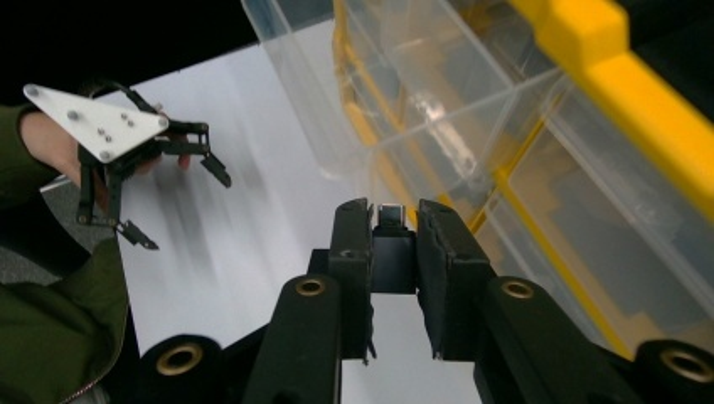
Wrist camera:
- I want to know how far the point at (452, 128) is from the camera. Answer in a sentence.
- The camera is separated from the point at (452, 128) by 14.3 cm.
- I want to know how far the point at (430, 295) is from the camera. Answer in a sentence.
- The camera is separated from the point at (430, 295) by 8.2 cm.
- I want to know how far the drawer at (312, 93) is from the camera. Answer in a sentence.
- The camera is separated from the drawer at (312, 93) by 14.9 cm.
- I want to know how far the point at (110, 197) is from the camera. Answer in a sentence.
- The camera is separated from the point at (110, 197) by 33.3 cm.
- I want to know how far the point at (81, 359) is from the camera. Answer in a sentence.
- The camera is separated from the point at (81, 359) by 38.3 cm.
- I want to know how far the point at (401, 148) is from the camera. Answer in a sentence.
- The camera is separated from the point at (401, 148) by 13.8 cm.
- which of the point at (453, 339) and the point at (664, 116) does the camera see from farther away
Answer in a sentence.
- Comparing the point at (453, 339) with the point at (664, 116), the object at greater depth is the point at (664, 116).
